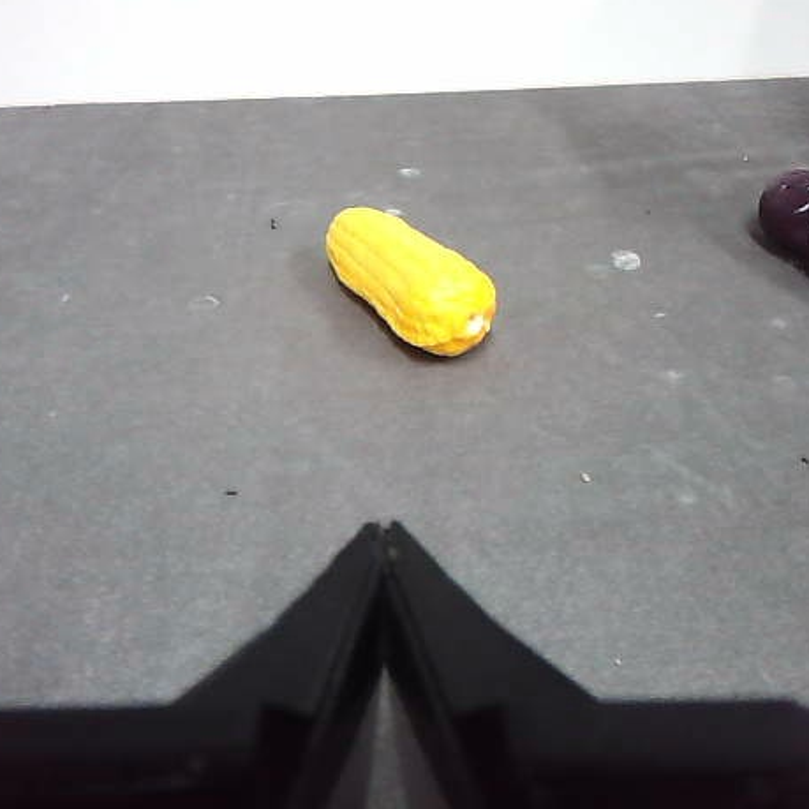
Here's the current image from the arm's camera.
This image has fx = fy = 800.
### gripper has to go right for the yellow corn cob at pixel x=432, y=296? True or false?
true

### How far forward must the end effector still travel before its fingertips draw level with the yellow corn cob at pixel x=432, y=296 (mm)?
236 millimeters from the fingertips.

